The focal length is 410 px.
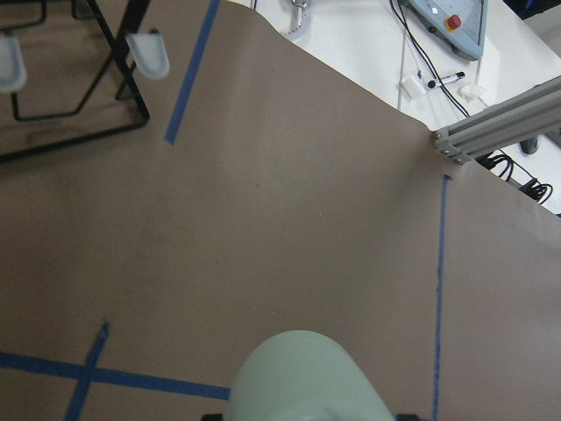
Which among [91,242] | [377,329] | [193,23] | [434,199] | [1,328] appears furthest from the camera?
[434,199]

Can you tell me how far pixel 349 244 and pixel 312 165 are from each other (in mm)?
101

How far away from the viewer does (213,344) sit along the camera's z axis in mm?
360

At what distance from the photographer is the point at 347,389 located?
0.458 ft

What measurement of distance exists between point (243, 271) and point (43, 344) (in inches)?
6.78

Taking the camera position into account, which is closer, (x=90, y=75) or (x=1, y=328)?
(x=1, y=328)

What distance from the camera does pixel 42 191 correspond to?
1.027 ft

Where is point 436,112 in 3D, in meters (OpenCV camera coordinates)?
(0.313, -0.202, 0.823)

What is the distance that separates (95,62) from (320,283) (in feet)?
0.999

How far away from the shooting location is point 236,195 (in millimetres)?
407

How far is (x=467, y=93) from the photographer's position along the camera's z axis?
90.0 cm

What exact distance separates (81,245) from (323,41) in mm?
537

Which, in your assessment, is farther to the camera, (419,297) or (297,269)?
(419,297)

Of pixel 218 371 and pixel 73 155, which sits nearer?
pixel 73 155

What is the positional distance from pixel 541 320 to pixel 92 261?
0.696 metres

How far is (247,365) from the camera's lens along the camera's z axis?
0.548 ft

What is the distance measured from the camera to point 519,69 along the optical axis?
108.2 centimetres

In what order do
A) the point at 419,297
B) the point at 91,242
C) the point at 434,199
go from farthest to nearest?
1. the point at 434,199
2. the point at 419,297
3. the point at 91,242

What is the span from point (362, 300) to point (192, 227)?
0.712 feet

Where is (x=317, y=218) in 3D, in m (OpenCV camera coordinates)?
(0.041, 0.007, 0.458)

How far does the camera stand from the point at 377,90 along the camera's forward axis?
73.8cm

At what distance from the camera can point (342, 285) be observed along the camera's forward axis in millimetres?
456

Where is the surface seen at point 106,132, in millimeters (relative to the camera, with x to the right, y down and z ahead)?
(-149, -69, 348)
